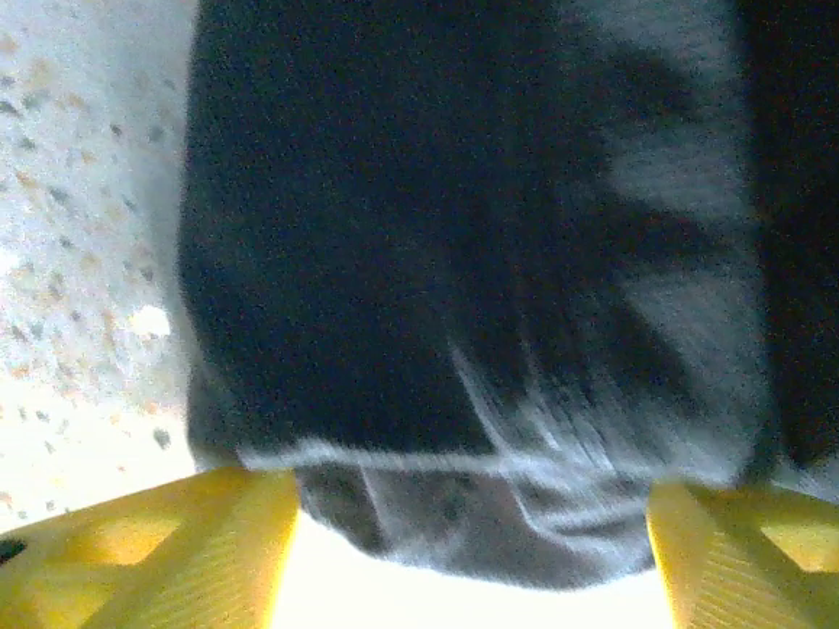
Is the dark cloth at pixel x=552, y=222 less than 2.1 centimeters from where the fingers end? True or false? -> False
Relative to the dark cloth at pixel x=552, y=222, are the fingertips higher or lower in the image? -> Lower
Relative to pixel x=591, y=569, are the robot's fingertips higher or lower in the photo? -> Higher
